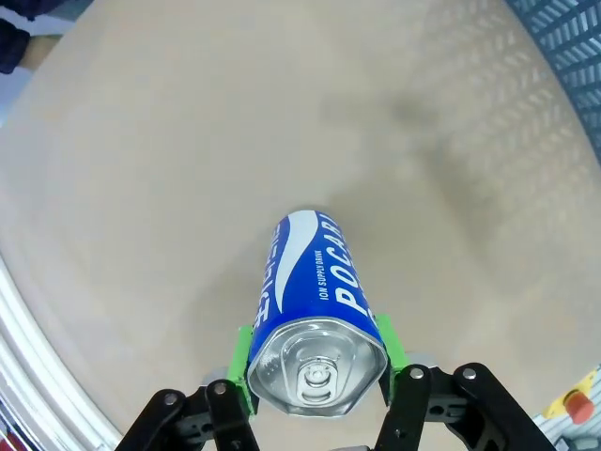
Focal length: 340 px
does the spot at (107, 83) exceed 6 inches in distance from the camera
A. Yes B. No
A. Yes
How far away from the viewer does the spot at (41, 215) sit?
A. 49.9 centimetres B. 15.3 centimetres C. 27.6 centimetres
C. 27.6 centimetres
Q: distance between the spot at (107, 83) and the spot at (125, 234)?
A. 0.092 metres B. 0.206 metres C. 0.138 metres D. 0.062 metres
C. 0.138 metres
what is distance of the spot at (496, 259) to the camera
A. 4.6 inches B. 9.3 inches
B. 9.3 inches
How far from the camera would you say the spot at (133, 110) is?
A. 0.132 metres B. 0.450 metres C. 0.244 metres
C. 0.244 metres
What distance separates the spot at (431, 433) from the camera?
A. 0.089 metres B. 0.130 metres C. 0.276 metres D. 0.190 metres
C. 0.276 metres
